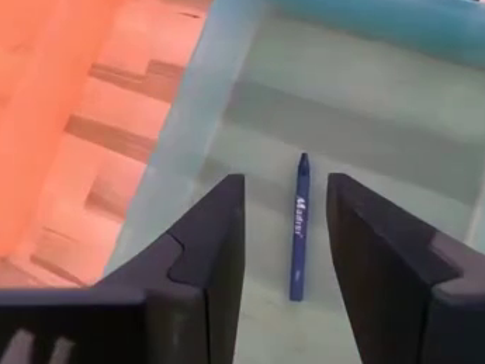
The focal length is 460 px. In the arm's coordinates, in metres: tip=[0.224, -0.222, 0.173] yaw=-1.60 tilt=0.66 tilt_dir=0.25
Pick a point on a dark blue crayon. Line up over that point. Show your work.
Dark blue crayon: pixel (297, 222)
Spot straight below the gripper: (326, 223)
Offset right in the picture ≈ -0.018 m
Offset up in the picture ≈ -0.001 m
Picture right, in the arm's axes = (cos(yaw), sin(yaw)) = (cos(-1.60), sin(-1.60)) = (-0.029, -1.000)
Picture up, in the arm's axes = (-sin(yaw), cos(yaw)) = (1.000, -0.029)
Move = offset right · picture right + offset up · picture up = -0.018 · (-0.029, -1.000) + (-0.001) · (1.000, -0.029) = (0.000, 0.018) m
Goal = tip + move = (0.224, -0.222) + (0.000, 0.018) = (0.224, -0.204) m
Distance to move = √(0.000² + 0.018²) = 0.018 m
Lined up already (within 0.02 m)? 0.018 < 0.02, so yes
